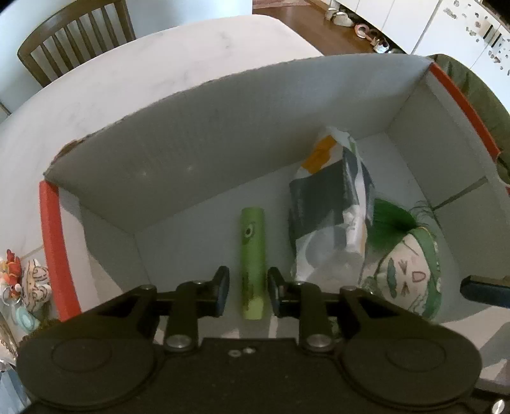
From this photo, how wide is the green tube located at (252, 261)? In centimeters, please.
1.7 centimeters
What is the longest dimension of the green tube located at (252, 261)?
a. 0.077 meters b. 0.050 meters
a. 0.077 meters
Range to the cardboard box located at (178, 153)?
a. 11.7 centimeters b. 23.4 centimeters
a. 11.7 centimeters
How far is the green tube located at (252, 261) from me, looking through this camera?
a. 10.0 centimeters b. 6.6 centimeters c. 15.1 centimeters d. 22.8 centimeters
c. 15.1 centimeters
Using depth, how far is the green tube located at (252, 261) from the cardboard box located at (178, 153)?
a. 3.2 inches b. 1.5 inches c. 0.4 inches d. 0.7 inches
a. 3.2 inches
